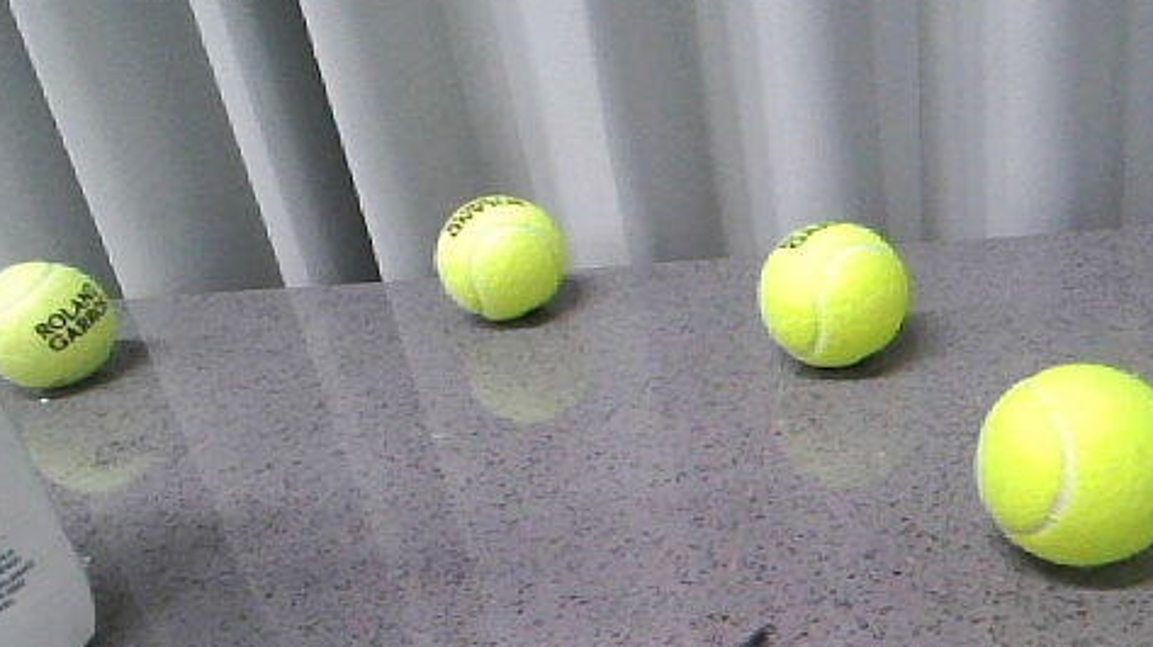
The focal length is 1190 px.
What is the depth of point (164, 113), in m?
0.738
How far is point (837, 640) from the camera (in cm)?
38.4
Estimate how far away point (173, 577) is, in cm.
47.2
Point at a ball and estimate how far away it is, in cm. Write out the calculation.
Position in the image: (1083, 448)
Edge pixels: (1083, 366), (1083, 565)
Size in pixels = 565 − 366 = 199 px
Real size ≈ 6.4 cm
Distance from the camera = focal length × real size ÷ size in pixels = 1190 × 6.4 ÷ 199 = 38.3 cm
